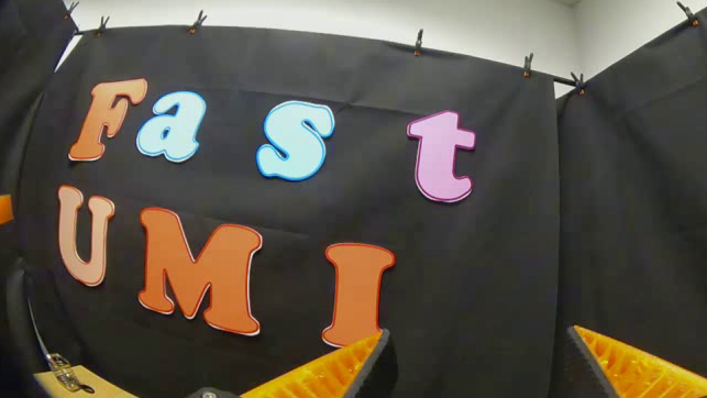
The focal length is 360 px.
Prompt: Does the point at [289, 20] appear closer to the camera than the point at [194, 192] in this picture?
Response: no

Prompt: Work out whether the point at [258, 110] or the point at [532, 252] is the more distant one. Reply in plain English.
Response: Given the point at [258, 110] and the point at [532, 252], the farther one from the lens is the point at [258, 110].

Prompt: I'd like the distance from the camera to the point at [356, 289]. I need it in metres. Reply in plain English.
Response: Measured from the camera, the point at [356, 289] is 0.817 metres away.

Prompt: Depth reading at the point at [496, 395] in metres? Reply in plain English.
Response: The distance between the lens and the point at [496, 395] is 0.718 metres.

